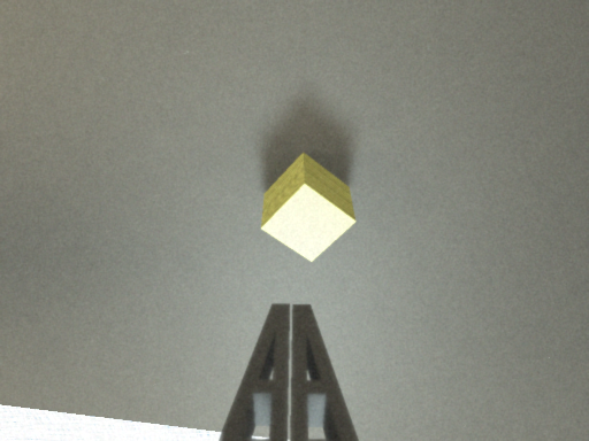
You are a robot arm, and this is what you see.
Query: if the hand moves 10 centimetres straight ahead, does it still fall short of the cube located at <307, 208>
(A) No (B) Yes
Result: A
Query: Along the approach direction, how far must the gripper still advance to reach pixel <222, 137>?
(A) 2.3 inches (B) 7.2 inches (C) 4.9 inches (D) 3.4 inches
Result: D
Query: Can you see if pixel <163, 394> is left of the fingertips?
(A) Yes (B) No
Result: A
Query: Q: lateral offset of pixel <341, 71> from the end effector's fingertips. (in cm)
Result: Right by 1.6 centimetres
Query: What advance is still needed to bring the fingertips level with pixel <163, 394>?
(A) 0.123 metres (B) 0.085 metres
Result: B
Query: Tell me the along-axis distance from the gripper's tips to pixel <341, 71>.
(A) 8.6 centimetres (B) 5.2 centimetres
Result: A
